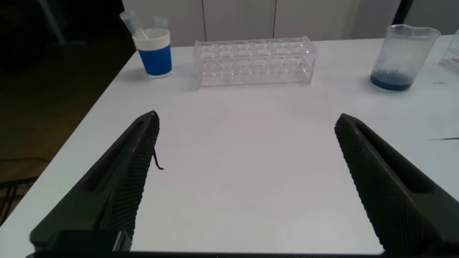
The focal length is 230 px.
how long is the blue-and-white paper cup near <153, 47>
~10.5 cm
